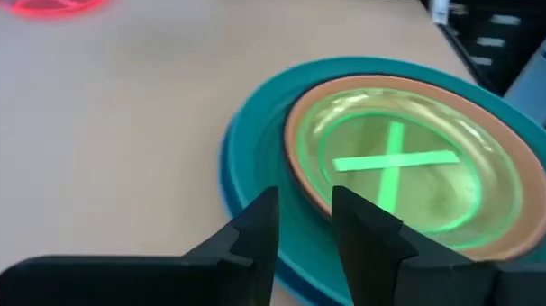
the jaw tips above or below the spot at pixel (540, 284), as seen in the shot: above
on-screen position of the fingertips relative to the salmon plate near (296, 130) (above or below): below
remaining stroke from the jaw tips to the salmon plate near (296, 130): 5 in
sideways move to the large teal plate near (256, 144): 1 in left
